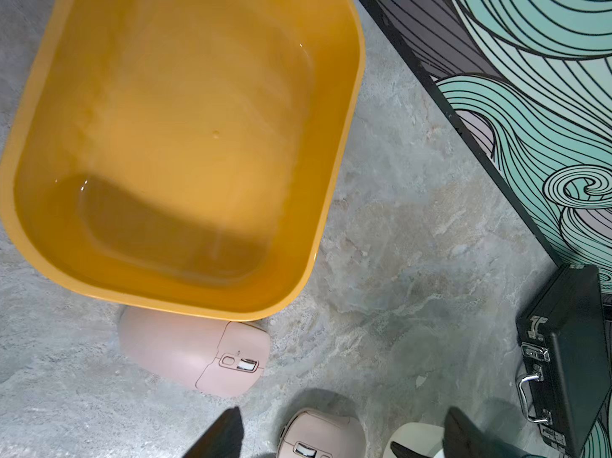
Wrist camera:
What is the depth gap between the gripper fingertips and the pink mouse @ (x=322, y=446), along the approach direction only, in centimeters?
9.9 centimeters
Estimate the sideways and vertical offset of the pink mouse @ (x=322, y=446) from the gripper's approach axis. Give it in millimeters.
left by 18 millimeters, down by 178 millimeters
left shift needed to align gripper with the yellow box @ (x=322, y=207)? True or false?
true
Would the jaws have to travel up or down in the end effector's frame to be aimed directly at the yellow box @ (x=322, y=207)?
up
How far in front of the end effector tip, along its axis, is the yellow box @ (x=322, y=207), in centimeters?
14.5 centimeters
